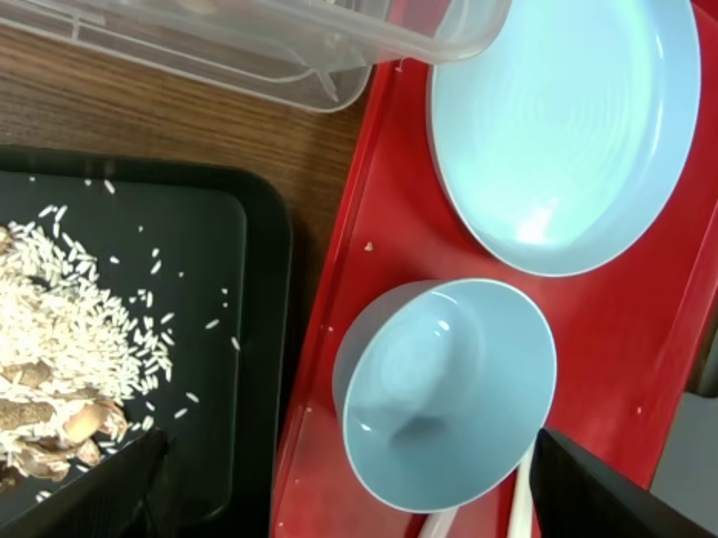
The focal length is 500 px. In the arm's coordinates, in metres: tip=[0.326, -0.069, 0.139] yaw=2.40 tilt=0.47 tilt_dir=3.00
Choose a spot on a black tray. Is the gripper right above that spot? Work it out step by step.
Black tray: at (209, 212)
Going straight down, the gripper lands at: (231, 291)
Offset right in the image ≈ -0.009 m
Offset up in the image ≈ 0.036 m
Image right, in the arm's axes = (cos(yaw), sin(yaw)) = (cos(2.40), sin(2.40)) = (-0.737, 0.675)
Image up, in the arm's axes = (-sin(yaw), cos(yaw)) = (-0.675, -0.737)
Move = offset right × image right + offset up × image up = -0.009 × (-0.737, 0.675) + 0.036 × (-0.675, -0.737) = (-0.018, -0.033) m
Goal = tip + move = (0.326, -0.069) + (-0.018, -0.033) = (0.308, -0.102) m
Length of the move = √((-0.018)² + (-0.033)²) = 0.038 m
Lined up (within 0.02 m)? 0.038 ≥ 0.02, so no
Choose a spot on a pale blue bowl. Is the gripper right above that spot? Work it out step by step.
Pale blue bowl: at (445, 363)
Going straight down, the gripper lands at: (231, 291)
Offset right in the image ≈ 0.115 m
Offset up in the image ≈ -0.050 m
Image right, in the arm's axes = (cos(yaw), sin(yaw)) = (cos(2.40), sin(2.40)) = (-0.737, 0.675)
Image up, in the arm's axes = (-sin(yaw), cos(yaw)) = (-0.675, -0.737)
Move = offset right × image right + offset up × image up = 0.115 × (-0.737, 0.675) + (-0.050) × (-0.675, -0.737) = (-0.051, 0.114) m
Goal = tip + move = (0.326, -0.069) + (-0.051, 0.114) = (0.275, 0.045) m
Length of the move = √((-0.051)² + 0.114²) = 0.125 m
Lined up (within 0.02 m)? 0.125 ≥ 0.02, so no
